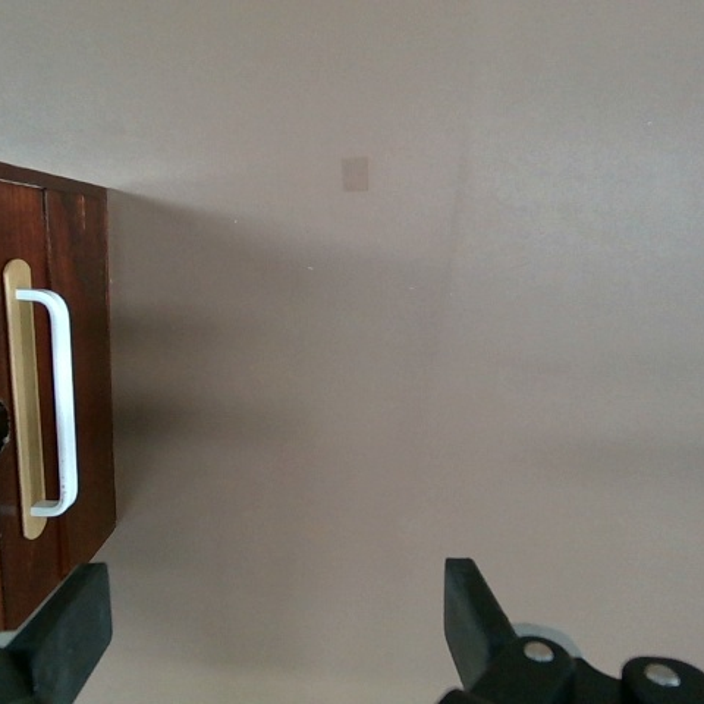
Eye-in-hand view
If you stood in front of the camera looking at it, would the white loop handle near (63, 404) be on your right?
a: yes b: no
a
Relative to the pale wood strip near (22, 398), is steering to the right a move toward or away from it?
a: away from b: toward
a
